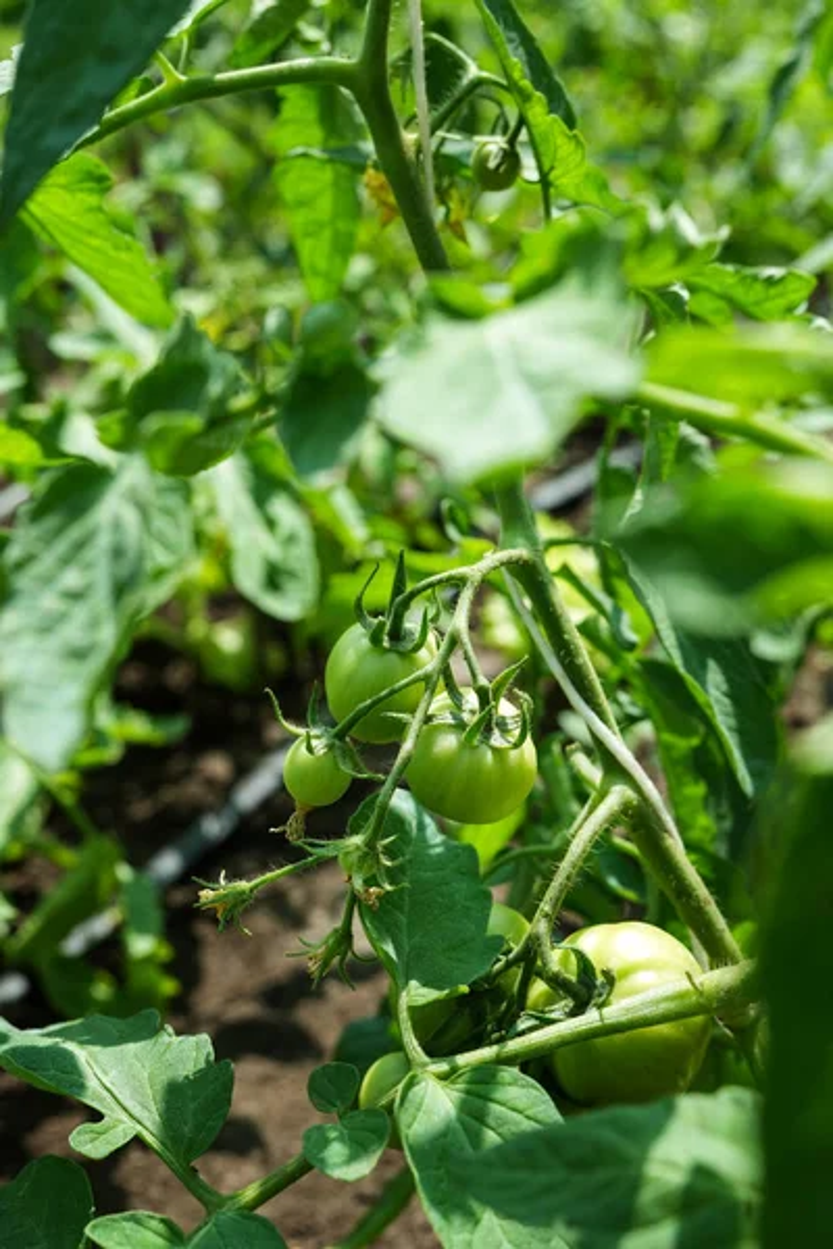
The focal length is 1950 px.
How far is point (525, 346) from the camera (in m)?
0.481
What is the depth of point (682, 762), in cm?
85.9
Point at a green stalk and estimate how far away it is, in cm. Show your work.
Location: (611, 740)
Opposite edges: (498, 502), (723, 960)
Size in the image = √((723 − 498)² + (960 − 502)²) = 510 px
Physical size ≈ 18.8 cm
Distance = focal length × physical size / size in the image = 1950 × 18.8 / 510 = 71.9 cm
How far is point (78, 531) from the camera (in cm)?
52.8
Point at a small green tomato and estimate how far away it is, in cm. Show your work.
Location: (313, 775)
Opposite edges: (290, 748), (336, 800)
Size in the image = √((336 − 290)² + (800 − 748)²) = 69 px
Physical size ≈ 2.4 cm
Distance = focal length × physical size / size in the image = 1950 × 2.4 / 69 = 67.8 cm
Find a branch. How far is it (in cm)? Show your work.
Location: (617, 1016)
Opposite edges: (430, 1071), (754, 979)
Size in the image = √((754 − 430)² + (1071 − 979)²) = 337 px
Physical size ≈ 11.5 cm
Distance = focal length × physical size / size in the image = 1950 × 11.5 / 337 = 66.5 cm
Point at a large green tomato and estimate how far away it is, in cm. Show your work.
Location: (644, 1046)
Opposite edges: (627, 1102), (634, 923)
Size in the image = √((634 − 627)² + (1102 − 923)²) = 179 px
Physical size ≈ 6.5 cm
Distance = focal length × physical size / size in the image = 1950 × 6.5 / 179 = 70.8 cm
